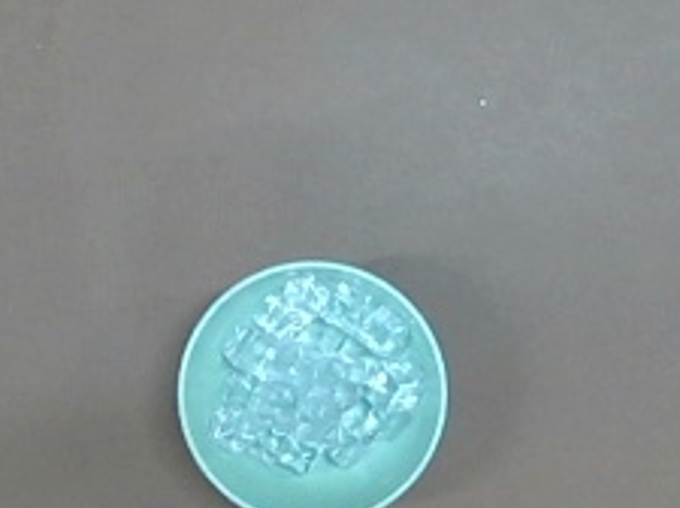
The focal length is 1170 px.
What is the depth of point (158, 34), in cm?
62.0
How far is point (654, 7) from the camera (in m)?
0.63
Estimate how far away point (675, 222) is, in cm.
64.0
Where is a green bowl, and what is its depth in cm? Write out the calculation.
Position in the image: (333, 494)
Edges: (179, 394), (445, 394)
Size in pixels = 445 − 179 = 266 px
True size ≈ 13.6 cm
Depth = focal length × true size ÷ size in pixels = 1170 × 13.6 ÷ 266 = 59.8 cm
